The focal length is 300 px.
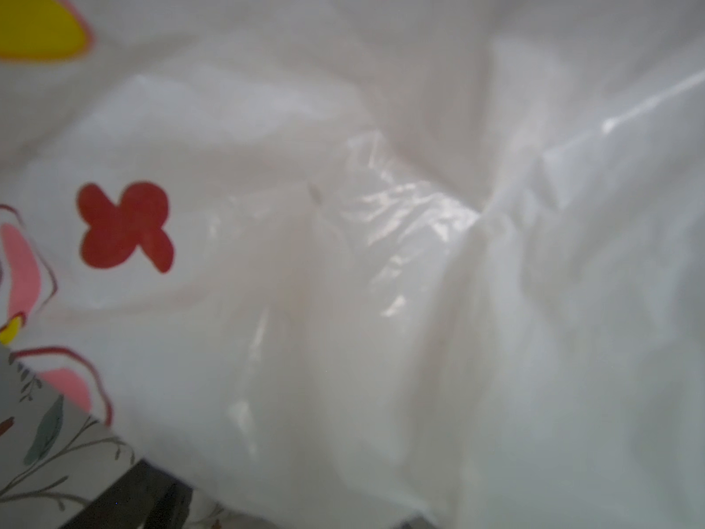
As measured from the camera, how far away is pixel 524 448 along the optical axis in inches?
3.15

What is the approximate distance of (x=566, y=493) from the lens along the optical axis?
6.6 cm

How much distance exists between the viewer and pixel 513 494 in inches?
3.35

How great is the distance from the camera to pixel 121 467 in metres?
0.126

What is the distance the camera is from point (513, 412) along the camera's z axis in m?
0.129

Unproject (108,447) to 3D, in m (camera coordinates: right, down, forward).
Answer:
(-0.110, 0.077, 0.131)

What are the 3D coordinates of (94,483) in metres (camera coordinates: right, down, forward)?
(-0.110, 0.087, 0.124)

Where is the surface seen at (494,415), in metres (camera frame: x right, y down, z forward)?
(0.061, 0.061, 0.129)

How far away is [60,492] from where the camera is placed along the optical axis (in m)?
0.123

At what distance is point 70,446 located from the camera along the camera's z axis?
133 mm

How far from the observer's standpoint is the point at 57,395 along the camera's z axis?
14.4 cm

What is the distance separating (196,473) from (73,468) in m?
0.088

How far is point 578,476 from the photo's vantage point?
121mm
